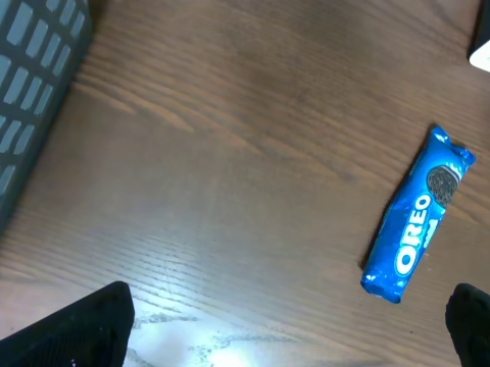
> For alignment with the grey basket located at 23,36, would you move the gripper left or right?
Left.
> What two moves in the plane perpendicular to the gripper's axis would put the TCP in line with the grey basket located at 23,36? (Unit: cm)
Left by 17.4 centimeters, up by 6.5 centimeters.
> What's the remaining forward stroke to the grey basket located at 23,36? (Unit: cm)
16.6 centimeters.
